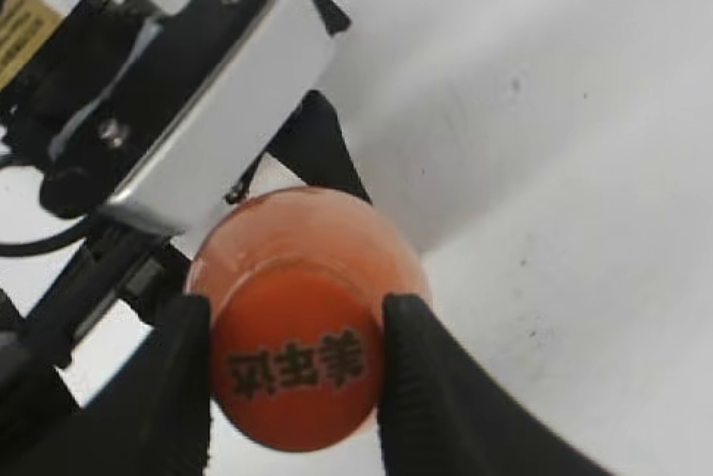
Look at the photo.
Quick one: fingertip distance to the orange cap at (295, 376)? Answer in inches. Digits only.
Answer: 0.3
